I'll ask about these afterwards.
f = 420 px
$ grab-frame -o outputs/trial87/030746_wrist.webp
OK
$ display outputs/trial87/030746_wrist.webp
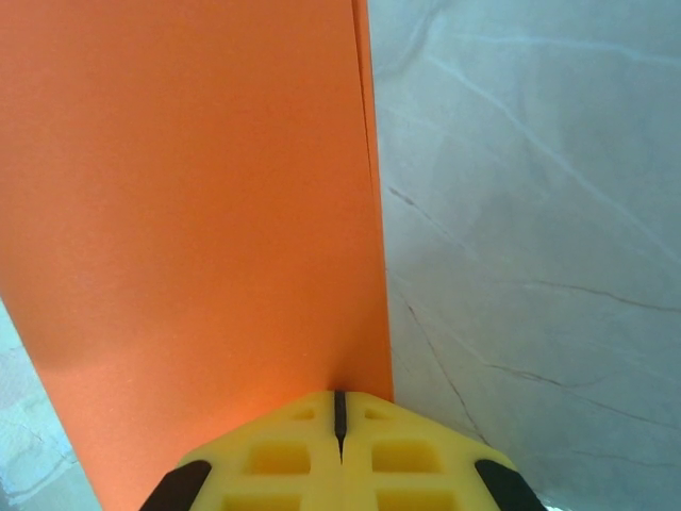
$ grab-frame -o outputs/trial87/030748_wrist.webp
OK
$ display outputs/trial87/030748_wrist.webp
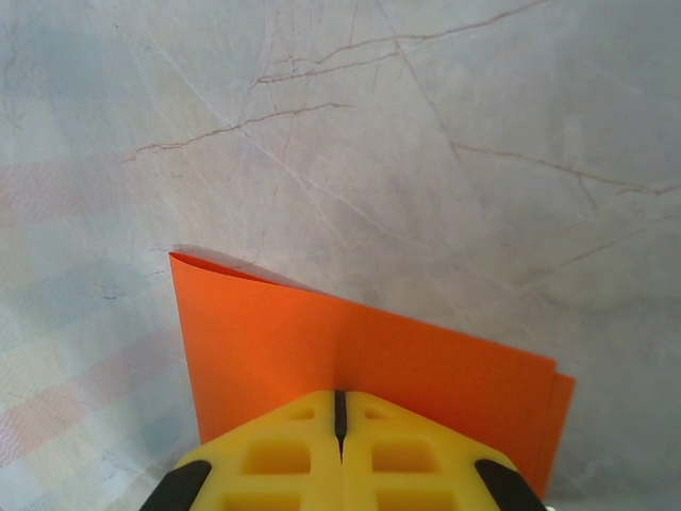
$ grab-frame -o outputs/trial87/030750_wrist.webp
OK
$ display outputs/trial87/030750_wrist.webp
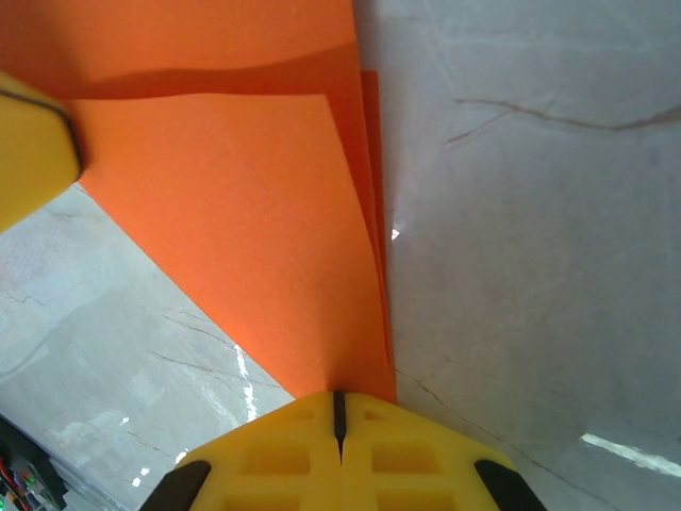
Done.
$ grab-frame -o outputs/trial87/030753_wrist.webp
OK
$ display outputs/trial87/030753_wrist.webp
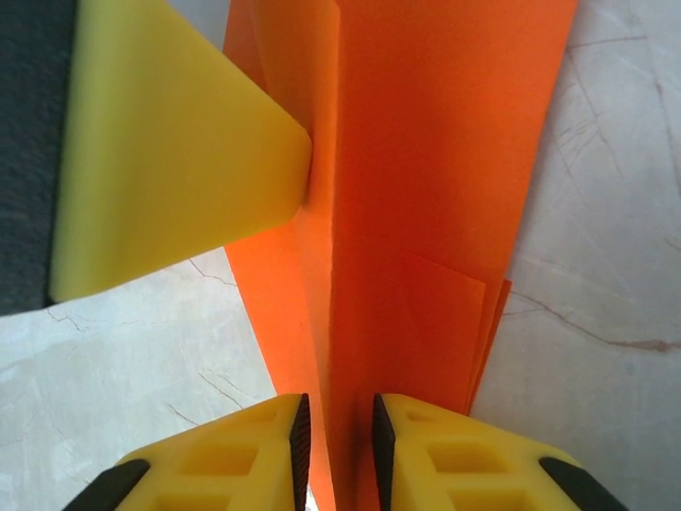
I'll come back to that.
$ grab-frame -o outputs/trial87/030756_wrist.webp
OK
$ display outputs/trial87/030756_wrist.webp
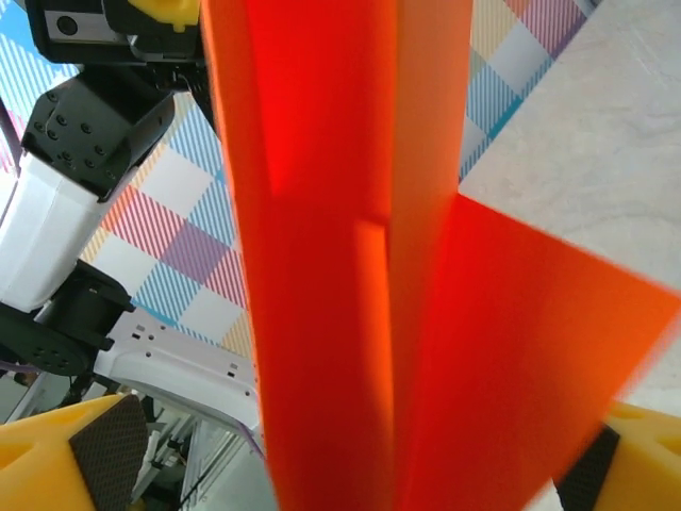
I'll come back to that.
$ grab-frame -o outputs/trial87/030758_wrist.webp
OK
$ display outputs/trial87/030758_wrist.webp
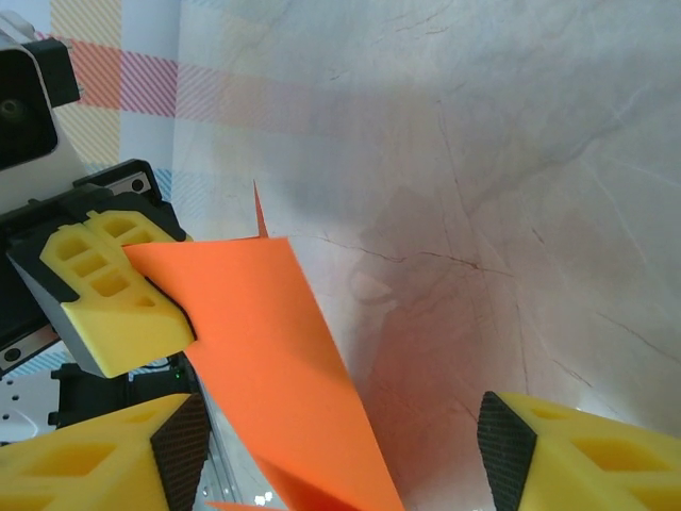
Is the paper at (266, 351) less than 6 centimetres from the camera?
no
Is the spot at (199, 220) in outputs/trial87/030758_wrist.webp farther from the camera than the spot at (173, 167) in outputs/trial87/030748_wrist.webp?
yes
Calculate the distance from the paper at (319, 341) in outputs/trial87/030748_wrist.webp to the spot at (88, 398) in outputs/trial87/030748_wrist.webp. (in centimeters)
15.4
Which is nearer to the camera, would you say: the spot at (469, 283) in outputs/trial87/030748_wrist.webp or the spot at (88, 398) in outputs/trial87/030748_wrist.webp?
spot at (469, 283) in outputs/trial87/030748_wrist.webp
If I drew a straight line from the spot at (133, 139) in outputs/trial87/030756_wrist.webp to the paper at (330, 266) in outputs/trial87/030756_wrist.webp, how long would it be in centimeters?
23.3
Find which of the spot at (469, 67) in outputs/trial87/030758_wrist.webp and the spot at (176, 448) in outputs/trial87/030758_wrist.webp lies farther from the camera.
spot at (469, 67) in outputs/trial87/030758_wrist.webp
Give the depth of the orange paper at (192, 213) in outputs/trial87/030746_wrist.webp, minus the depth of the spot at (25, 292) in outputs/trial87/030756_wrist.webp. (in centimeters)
-23.3
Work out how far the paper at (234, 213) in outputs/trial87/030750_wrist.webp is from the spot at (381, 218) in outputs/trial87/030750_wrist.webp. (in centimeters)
2.9
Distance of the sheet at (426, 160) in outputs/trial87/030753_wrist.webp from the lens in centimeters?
8.5
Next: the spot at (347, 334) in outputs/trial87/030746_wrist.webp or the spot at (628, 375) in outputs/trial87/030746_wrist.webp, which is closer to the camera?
spot at (628, 375) in outputs/trial87/030746_wrist.webp
